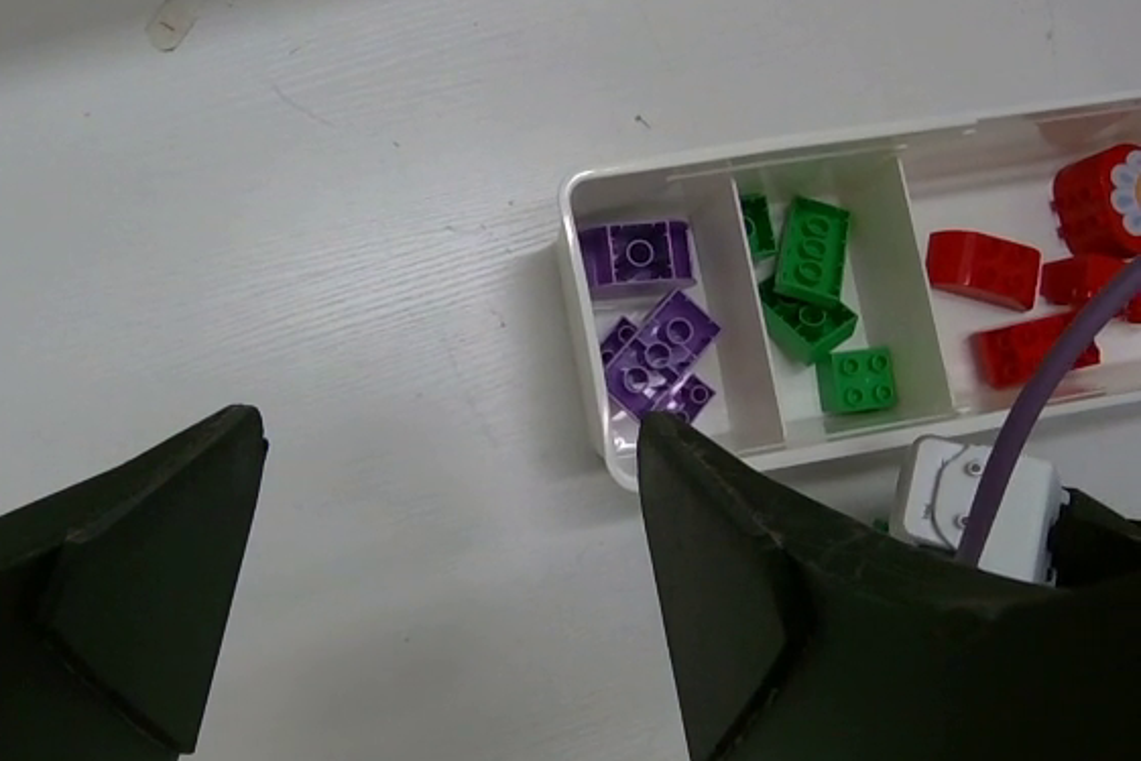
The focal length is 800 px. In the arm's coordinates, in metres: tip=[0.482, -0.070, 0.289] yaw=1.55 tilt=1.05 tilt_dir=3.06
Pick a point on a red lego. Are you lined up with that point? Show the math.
Red lego: at (981, 267)
Where the gripper would land if lowered vertically: (412, 453)
Offset right in the image ≈ 0.310 m
Offset up in the image ≈ 0.100 m
Image right, in the arm's axes = (cos(yaw), sin(yaw)) = (cos(1.55), sin(1.55)) = (0.021, 1.000)
Image up, in the arm's axes = (-sin(yaw), cos(yaw)) = (-1.000, 0.021)
Move = offset right * image right + offset up * image up = 0.310 * (0.021, 1.000) + 0.100 * (-1.000, 0.021) = (-0.093, 0.312) m
Target = tip + move = (0.482, -0.070) + (-0.093, 0.312) = (0.389, 0.242) m
Distance to move = sqrt((-0.093)^2 + 0.312^2) = 0.326 m
Lined up (within 0.02 m)? 0.326 >= 0.02, so no
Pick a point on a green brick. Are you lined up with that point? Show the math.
Green brick: at (859, 381)
Where the gripper would land if lowered vertically: (412, 453)
Offset right in the image ≈ 0.234 m
Offset up in the image ≈ 0.037 m
Image right, in the arm's axes = (cos(yaw), sin(yaw)) = (cos(1.55), sin(1.55)) = (0.021, 1.000)
Image up, in the arm's axes = (-sin(yaw), cos(yaw)) = (-1.000, 0.021)
Move = offset right * image right + offset up * image up = 0.234 * (0.021, 1.000) + 0.037 * (-1.000, 0.021) = (-0.032, 0.235) m
Target = tip + move = (0.482, -0.070) + (-0.032, 0.235) = (0.450, 0.165) m
Distance to move = sqrt((-0.032)^2 + 0.235^2) = 0.237 m
Lined up (within 0.02 m)? 0.237 >= 0.02, so no
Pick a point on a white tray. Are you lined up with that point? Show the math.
White tray: at (975, 176)
Where the gripper would land if lowered vertically: (412, 453)
Offset right in the image ≈ 0.326 m
Offset up in the image ≈ 0.161 m
Image right, in the arm's axes = (cos(yaw), sin(yaw)) = (cos(1.55), sin(1.55)) = (0.021, 1.000)
Image up, in the arm's axes = (-sin(yaw), cos(yaw)) = (-1.000, 0.021)
Move = offset right * image right + offset up * image up = 0.326 * (0.021, 1.000) + 0.161 * (-1.000, 0.021) = (-0.154, 0.329) m
Target = tip + move = (0.482, -0.070) + (-0.154, 0.329) = (0.328, 0.259) m
Distance to move = sqrt((-0.154)^2 + 0.329^2) = 0.363 m
Lined up (within 0.02 m)? 0.363 >= 0.02, so no
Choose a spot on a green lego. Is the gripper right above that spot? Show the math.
Green lego: at (808, 330)
Where the gripper would land if lowered vertically: (412, 453)
Offset right in the image ≈ 0.206 m
Offset up in the image ≈ 0.063 m
Image right, in the arm's axes = (cos(yaw), sin(yaw)) = (cos(1.55), sin(1.55)) = (0.021, 1.000)
Image up, in the arm's axes = (-sin(yaw), cos(yaw)) = (-1.000, 0.021)
Move = offset right * image right + offset up * image up = 0.206 * (0.021, 1.000) + 0.063 * (-1.000, 0.021) = (-0.059, 0.207) m
Target = tip + move = (0.482, -0.070) + (-0.059, 0.207) = (0.423, 0.137) m
Distance to move = sqrt((-0.059)^2 + 0.207^2) = 0.215 m
Lined up (within 0.02 m)? 0.215 >= 0.02, so no
